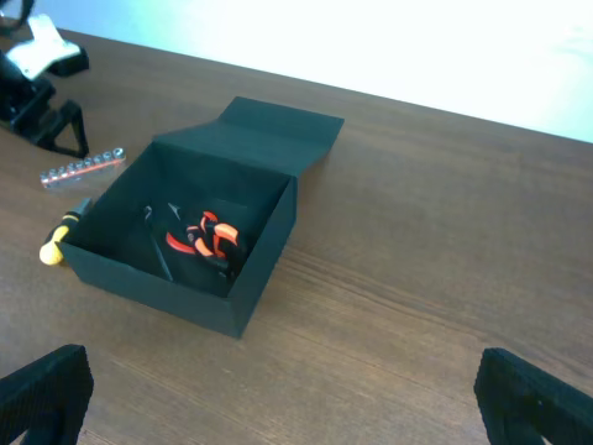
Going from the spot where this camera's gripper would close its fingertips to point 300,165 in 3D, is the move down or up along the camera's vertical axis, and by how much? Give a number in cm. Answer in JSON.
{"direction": "up", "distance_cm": 11.0}

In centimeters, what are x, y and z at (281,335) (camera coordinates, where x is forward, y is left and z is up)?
(42.8, 1.7, -12.1)

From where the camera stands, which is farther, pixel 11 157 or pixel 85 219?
pixel 11 157

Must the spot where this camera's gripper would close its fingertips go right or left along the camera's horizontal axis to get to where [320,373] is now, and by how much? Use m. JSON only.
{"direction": "right", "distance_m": 0.027}

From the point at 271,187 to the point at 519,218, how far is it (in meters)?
0.338

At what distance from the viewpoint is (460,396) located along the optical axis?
393mm

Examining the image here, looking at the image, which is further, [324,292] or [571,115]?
[571,115]

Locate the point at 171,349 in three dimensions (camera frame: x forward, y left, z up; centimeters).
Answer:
(41.4, 13.2, -13.2)

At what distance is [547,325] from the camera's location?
0.445 meters

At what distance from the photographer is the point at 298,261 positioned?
492 mm

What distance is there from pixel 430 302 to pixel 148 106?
0.563 meters

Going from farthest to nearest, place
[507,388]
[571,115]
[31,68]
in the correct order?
1. [571,115]
2. [31,68]
3. [507,388]

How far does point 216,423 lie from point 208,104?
530 millimetres

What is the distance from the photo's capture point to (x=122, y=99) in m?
0.717

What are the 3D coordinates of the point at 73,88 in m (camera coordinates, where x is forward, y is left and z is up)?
(0.739, 0.423, 0.254)

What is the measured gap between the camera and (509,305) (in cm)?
45.9

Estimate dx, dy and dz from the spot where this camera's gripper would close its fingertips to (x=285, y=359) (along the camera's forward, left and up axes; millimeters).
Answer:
(316, 8, -106)

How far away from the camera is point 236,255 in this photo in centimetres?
47.5

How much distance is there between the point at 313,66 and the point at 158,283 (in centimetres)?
52.5

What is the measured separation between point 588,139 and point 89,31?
3.305ft

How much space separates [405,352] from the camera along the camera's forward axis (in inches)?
16.51

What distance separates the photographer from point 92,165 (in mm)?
577

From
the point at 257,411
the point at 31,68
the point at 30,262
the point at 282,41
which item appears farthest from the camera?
the point at 282,41

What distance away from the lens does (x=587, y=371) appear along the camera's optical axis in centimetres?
41.3

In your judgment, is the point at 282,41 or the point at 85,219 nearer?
the point at 85,219

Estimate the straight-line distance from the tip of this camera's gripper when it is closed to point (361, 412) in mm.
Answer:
327

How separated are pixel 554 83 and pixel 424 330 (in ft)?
1.489
